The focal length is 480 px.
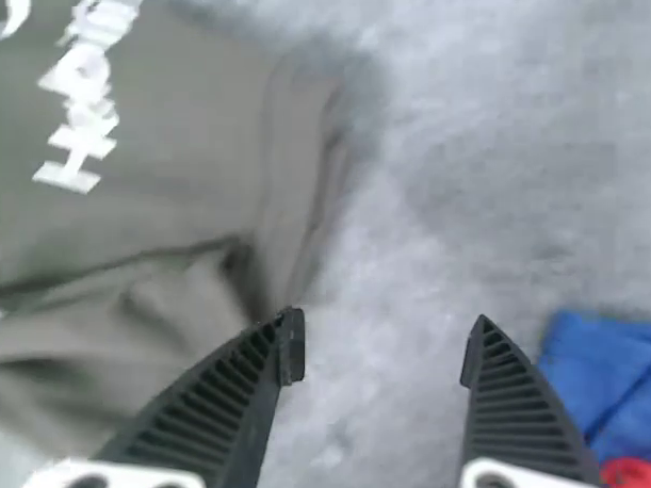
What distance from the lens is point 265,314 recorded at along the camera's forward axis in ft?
0.642

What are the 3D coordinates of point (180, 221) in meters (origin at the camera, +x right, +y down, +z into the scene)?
(-0.055, -0.009, 0.185)

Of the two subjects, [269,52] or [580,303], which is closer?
[269,52]

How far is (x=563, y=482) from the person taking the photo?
7.1cm

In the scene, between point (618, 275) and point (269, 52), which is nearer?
point (269, 52)

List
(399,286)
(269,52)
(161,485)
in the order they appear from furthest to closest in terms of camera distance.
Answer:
(399,286) → (269,52) → (161,485)

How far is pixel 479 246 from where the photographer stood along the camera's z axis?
194mm

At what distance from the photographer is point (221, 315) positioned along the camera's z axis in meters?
0.187

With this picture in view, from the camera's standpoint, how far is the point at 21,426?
0.581 feet

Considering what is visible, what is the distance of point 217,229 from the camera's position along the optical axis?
187 millimetres

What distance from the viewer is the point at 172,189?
0.183 m

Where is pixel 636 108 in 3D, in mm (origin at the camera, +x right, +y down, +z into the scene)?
(121, -53, 185)

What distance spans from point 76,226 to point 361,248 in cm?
10.9

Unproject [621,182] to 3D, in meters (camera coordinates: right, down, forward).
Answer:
(0.119, -0.025, 0.191)

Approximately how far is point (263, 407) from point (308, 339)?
9.4 centimetres

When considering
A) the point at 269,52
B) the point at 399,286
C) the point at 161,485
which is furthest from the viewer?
the point at 399,286

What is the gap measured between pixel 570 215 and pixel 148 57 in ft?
0.564

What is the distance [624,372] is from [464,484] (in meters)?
0.155

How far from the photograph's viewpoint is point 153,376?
187 mm

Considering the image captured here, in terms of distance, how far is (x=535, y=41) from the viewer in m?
0.178

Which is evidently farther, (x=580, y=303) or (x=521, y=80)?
(x=580, y=303)

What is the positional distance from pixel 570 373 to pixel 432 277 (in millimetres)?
70

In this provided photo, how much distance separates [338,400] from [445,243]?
0.266 feet
